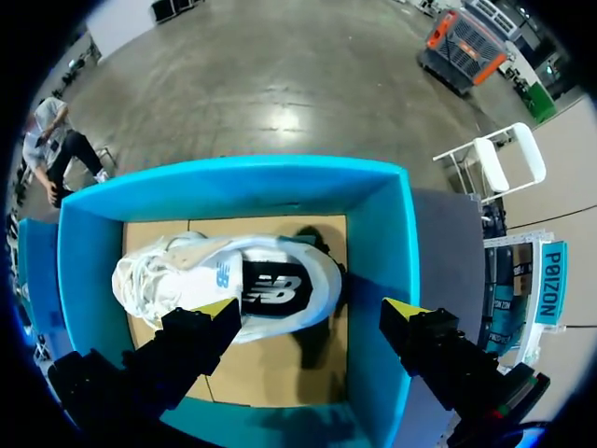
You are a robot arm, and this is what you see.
Input: How far back from the lens is the shoe at pixel (271, 281)?
Output: 19.0cm
Input: Straight-line distance, the shoe at pixel (271, 281) to pixel (373, 174)?
Output: 13.8cm
Input: If I'm looking through this camera, how far away is pixel (332, 189)?
Output: 15.9cm
